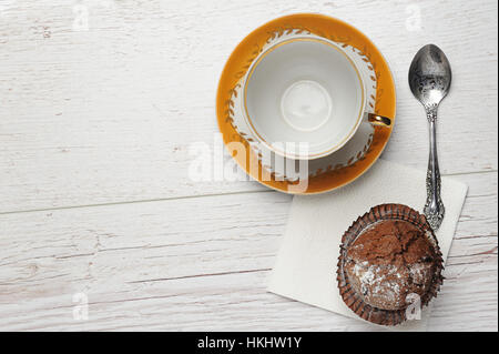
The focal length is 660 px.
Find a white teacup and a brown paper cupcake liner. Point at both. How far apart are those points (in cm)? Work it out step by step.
White teacup: at (305, 98), depth ≈ 50.9 cm
Brown paper cupcake liner: at (350, 239), depth ≈ 49.7 cm
Difference in the image plane ≈ 11.2 cm
Depth difference = 50.9 − 49.7 = 1.2 cm
Total distance = √(difference in the image plane² + depth difference²) = √(11.2² + 1.2²) = 11.3 cm
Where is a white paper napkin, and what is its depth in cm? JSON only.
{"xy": [335, 218], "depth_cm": 52.2}
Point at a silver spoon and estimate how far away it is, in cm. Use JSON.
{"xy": [429, 98], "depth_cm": 52.0}
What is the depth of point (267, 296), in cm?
53.0
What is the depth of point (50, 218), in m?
0.544
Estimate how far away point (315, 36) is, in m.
0.498
